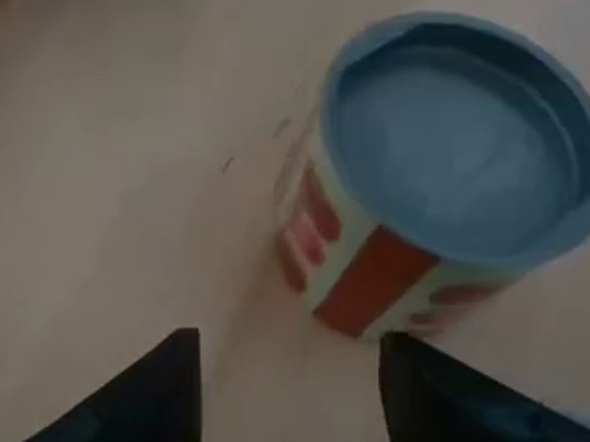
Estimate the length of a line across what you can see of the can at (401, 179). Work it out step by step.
Actual span ≈ 8.3 cm
Edge pixels: (278, 256), (571, 75)
Apparent span = √((571 − 278)² + (256 − 75)²) = 344 px
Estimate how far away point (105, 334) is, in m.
0.160
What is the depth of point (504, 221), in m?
0.125
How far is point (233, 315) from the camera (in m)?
0.166
